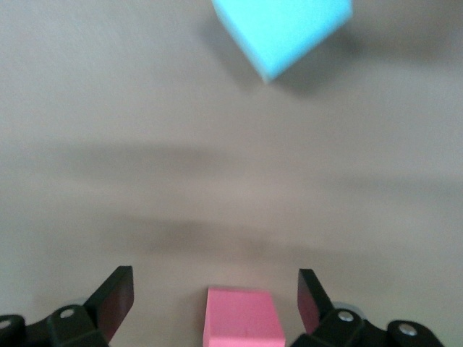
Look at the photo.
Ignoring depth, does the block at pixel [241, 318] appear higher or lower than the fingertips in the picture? Lower.
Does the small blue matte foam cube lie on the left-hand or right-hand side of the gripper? Right.
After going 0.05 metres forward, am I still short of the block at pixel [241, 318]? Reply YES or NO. YES.
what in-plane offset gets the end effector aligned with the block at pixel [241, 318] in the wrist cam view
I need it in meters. Right by 0.017 metres, down by 0.062 metres.
